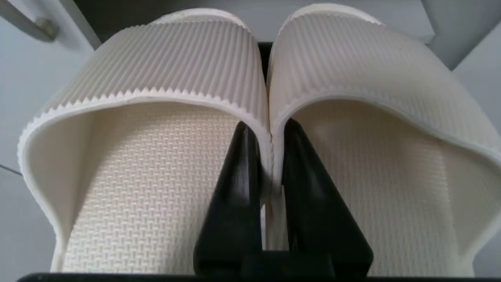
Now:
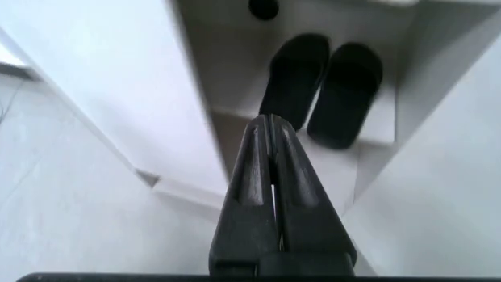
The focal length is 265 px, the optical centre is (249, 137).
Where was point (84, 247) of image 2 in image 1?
out of view
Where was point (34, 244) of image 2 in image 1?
out of view
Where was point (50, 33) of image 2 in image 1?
out of view
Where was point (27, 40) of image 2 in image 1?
out of view
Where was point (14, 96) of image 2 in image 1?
out of view
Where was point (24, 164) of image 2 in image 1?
out of view
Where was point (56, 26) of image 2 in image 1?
out of view
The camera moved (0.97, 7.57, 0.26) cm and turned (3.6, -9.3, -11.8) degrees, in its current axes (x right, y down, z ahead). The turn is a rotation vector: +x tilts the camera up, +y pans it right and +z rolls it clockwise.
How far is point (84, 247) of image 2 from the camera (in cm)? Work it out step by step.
In image 1: out of view, so can't triangulate
Depth by eye ≈ 78.6 cm
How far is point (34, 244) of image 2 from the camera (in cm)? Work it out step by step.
In image 1: out of view, so can't triangulate
Depth by eye ≈ 80.4 cm
